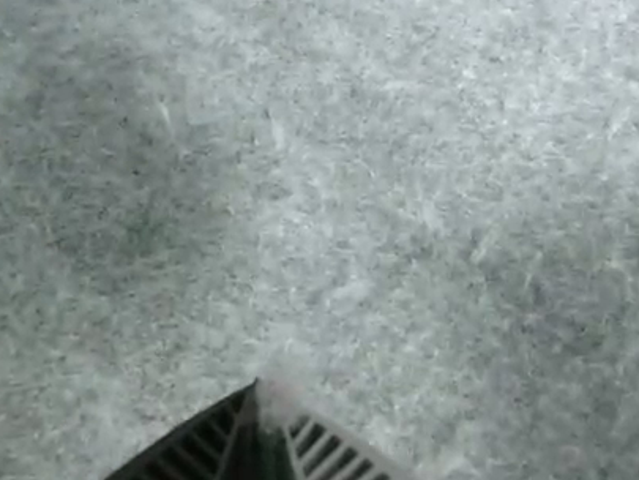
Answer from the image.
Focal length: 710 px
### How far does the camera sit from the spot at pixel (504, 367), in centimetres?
Roughly 21.0 centimetres.

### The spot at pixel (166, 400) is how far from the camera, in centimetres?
Depth: 19.6 centimetres.

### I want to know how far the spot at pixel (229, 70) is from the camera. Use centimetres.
I'd say 23.1 centimetres.

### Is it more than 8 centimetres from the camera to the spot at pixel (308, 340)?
Yep

